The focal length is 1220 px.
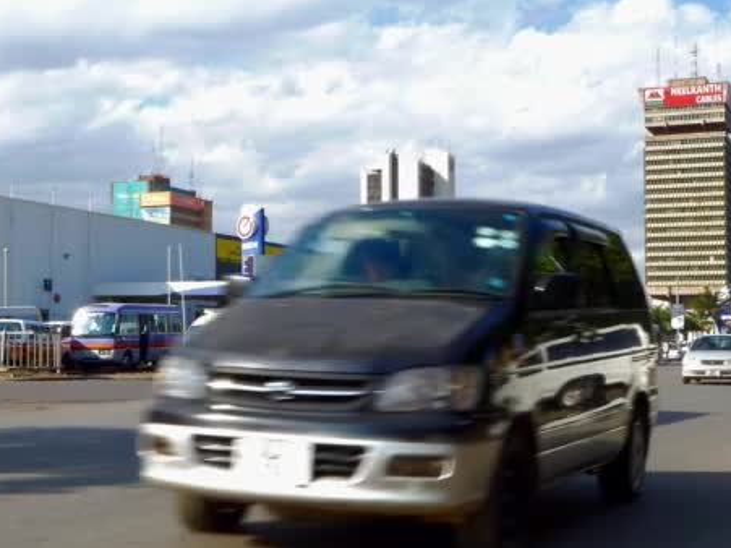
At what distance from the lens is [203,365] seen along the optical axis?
6.03 m

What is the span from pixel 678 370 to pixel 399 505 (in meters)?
44.4

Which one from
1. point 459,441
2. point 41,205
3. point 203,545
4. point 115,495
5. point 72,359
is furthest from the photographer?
point 41,205

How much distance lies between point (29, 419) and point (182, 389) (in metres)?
11.6

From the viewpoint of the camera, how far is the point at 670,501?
9127mm

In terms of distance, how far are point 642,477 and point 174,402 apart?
14.8 ft

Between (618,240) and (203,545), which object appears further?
(618,240)

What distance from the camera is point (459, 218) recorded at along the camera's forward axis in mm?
7126

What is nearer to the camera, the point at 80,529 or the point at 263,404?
the point at 263,404

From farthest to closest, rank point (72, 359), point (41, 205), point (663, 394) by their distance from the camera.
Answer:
point (41, 205) → point (72, 359) → point (663, 394)

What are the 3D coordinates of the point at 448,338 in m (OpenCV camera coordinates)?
(0.40, 0.31, 5.91)

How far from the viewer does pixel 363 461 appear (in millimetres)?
5633

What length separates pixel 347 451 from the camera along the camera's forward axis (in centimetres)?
565

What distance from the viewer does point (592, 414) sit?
25.3 ft

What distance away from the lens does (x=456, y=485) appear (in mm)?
5673

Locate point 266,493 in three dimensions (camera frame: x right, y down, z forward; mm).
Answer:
(-466, 1034, 5772)

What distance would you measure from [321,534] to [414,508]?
5.55ft

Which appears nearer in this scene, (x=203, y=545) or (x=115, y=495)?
(x=203, y=545)

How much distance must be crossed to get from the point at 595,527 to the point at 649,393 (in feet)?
5.46

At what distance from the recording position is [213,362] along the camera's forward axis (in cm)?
600

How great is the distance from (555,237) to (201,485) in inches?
108

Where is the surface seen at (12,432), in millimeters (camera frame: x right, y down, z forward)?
(-4182, 1871, 14525)

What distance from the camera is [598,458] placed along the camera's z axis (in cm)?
801
